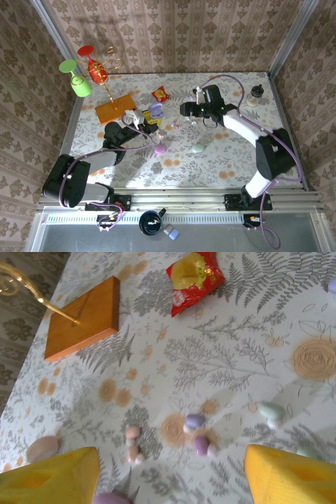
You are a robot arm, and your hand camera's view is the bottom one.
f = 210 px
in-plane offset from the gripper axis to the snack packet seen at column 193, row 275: 0.033 metres to the right and 0.080 metres up
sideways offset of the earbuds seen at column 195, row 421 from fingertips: 0.030 metres to the right
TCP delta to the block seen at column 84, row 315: 0.171 metres to the left, 0.012 metres up and 0.360 metres forward
